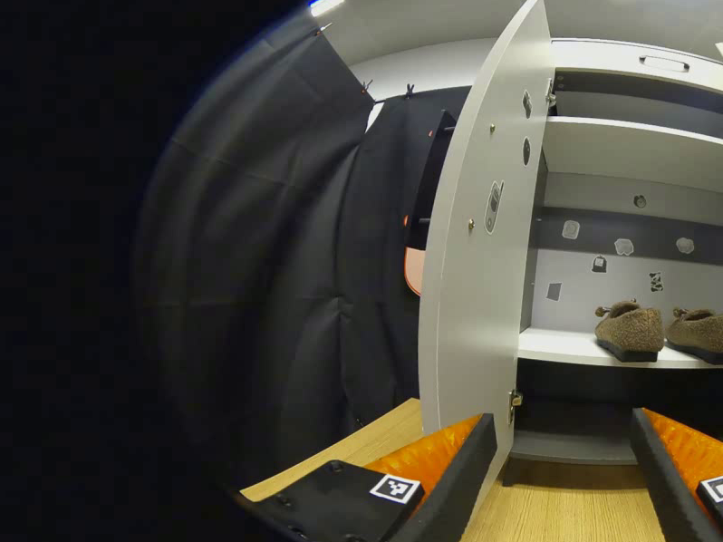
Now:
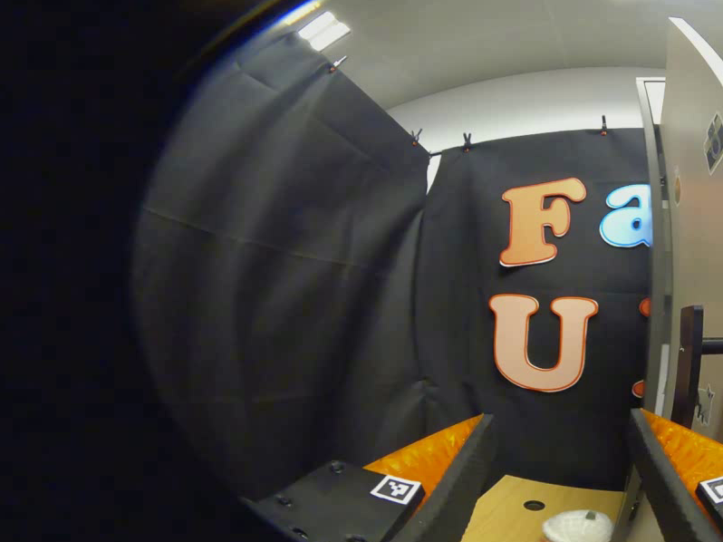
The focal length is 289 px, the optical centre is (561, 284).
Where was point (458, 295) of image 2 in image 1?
[379, 221]
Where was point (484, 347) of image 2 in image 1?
[396, 270]
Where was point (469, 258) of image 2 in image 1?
[393, 189]
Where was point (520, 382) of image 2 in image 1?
hidden
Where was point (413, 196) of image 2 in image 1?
[353, 133]
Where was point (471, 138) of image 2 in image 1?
[413, 88]
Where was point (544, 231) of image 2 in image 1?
hidden
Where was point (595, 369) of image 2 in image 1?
hidden
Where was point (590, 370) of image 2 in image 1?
hidden
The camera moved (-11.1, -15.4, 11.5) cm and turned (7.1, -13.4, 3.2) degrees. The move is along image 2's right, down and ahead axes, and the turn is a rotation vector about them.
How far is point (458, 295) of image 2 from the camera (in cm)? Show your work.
Match in image 1: (379, 221)
Lens distortion: too large to triangulate
Depth ≈ 93.3 cm
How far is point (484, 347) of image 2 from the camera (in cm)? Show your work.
Match in image 1: (396, 270)
Lens distortion: too large to triangulate
Depth ≈ 92.1 cm
